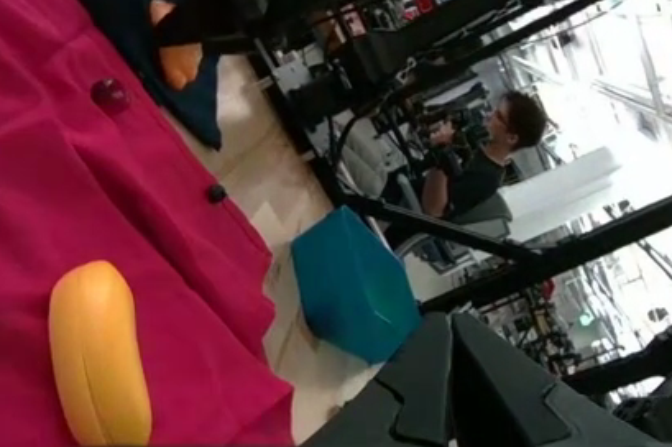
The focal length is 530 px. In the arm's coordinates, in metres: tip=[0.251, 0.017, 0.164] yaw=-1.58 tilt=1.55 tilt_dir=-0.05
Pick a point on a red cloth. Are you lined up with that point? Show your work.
Red cloth: at (35, 186)
Spot straight below the gripper: left of the picture
Error right in the picture ≈ -0.076 m, ignoring height (the point only appears right of the landing spot because of the viewpoint)
Error up in the picture ≈ 0.155 m
Picture right, in the arm's axes = (cos(yaw), sin(yaw)) = (cos(-1.58), sin(-1.58)) = (-0.009, -1.000)
Picture up, in the arm's axes = (-sin(yaw), cos(yaw)) = (1.000, -0.009)
Move = error right · picture right + error up · picture up = -0.076 · (-0.009, -1.000) + 0.155 · (1.000, -0.009) = (0.156, 0.075) m
Goal = tip + move = (0.251, 0.017) + (0.156, 0.075) = (0.407, 0.092) m
Distance to move = √(0.156² + 0.075²) = 0.173 m
Lined up (within 0.02 m)? 0.173 ≥ 0.02, so no
